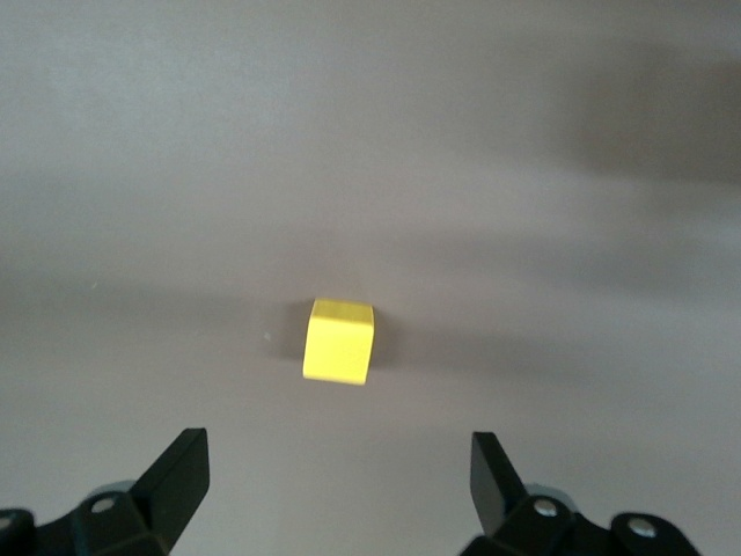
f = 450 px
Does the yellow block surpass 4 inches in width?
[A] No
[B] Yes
A

